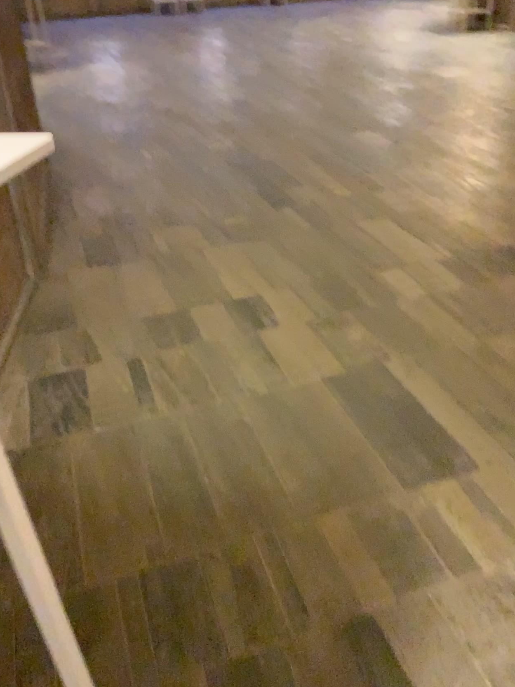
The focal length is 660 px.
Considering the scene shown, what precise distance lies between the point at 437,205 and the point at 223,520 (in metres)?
2.70

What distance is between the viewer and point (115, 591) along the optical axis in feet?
5.33

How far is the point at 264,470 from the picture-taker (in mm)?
1972

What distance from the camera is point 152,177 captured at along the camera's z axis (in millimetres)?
4584

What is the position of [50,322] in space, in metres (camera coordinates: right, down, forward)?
(-0.88, -0.09, 2.81)

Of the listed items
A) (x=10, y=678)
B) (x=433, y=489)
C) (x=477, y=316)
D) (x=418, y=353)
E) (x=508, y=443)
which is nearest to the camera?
(x=10, y=678)

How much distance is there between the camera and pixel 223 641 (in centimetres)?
149

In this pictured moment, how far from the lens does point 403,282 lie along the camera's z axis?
3020 mm

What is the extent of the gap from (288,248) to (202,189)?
1.17 metres

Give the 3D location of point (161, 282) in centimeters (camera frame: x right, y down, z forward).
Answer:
(-45, -29, 312)

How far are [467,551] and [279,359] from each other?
1.04 meters

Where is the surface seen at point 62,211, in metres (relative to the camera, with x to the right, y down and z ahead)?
(-1.18, -0.80, 3.99)

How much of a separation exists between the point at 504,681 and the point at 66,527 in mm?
1126

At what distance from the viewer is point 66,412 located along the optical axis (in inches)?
89.2

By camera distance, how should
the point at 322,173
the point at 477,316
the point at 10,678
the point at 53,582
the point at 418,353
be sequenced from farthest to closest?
the point at 322,173
the point at 477,316
the point at 418,353
the point at 53,582
the point at 10,678

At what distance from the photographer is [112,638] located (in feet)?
5.00

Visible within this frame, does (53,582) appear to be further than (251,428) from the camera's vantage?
No

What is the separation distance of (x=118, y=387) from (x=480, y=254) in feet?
6.30

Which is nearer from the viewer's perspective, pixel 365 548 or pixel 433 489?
pixel 365 548

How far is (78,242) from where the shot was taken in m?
3.58

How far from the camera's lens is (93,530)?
1792mm

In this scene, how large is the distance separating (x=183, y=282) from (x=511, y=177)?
2.45m

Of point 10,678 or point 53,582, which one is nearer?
point 10,678
